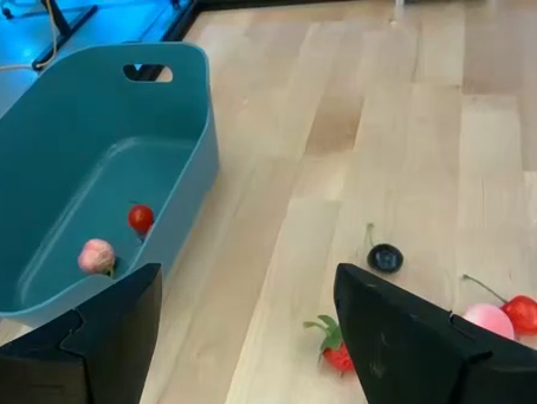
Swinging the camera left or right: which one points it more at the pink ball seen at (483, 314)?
right
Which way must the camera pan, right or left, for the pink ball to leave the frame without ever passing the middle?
left
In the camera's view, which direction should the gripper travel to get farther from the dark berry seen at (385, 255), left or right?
left
